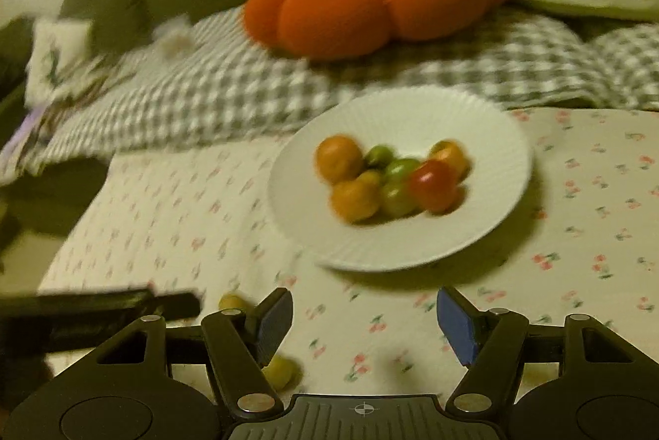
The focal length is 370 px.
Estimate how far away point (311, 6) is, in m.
0.342
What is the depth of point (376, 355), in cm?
21.9
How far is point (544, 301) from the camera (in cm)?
21.4
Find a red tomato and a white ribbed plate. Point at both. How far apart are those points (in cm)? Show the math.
Red tomato: at (432, 184), depth ≈ 25.3 cm
White ribbed plate: at (407, 119), depth ≈ 34.4 cm
Offset across the image ≈ 6.8 cm
Depth offset = 34.4 − 25.3 = 9.1 cm
Total distance = √(offset across the image² + depth offset²) = √(6.8² + 9.1²) = 11.4 cm
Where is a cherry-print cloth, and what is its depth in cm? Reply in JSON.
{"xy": [632, 226], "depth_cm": 22.9}
